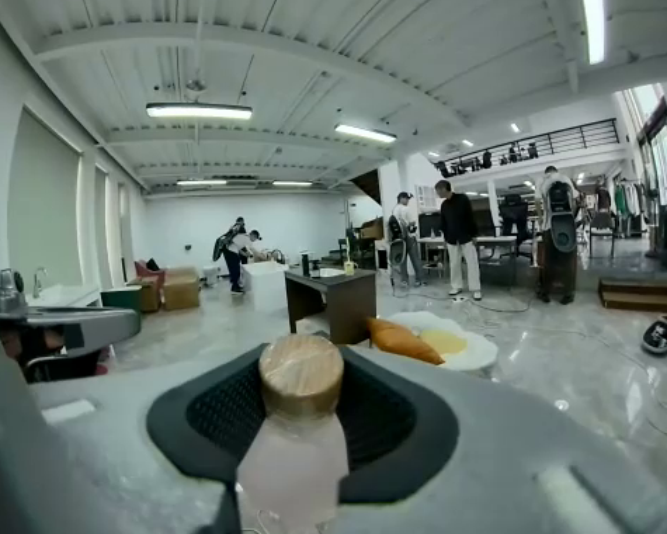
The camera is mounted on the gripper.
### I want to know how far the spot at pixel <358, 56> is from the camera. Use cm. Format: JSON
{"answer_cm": 157}

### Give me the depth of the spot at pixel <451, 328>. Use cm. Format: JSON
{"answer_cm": 172}

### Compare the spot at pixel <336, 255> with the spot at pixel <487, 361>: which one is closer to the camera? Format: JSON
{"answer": "spot at pixel <487, 361>"}

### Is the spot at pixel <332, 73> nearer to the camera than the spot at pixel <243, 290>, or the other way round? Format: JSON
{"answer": "spot at pixel <332, 73>"}

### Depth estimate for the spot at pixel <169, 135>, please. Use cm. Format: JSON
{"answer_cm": 217}

